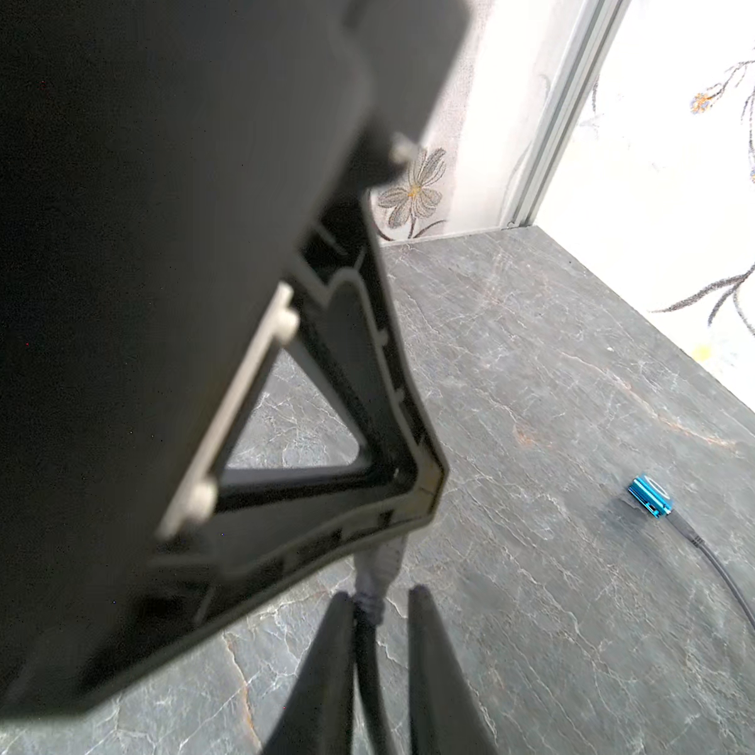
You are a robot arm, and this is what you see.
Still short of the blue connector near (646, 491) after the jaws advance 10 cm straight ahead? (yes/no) yes
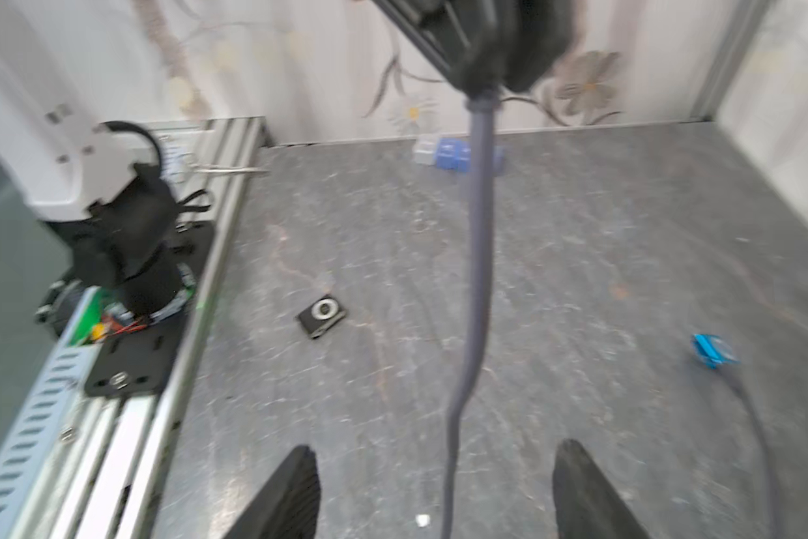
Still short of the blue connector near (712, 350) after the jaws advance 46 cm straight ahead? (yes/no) no
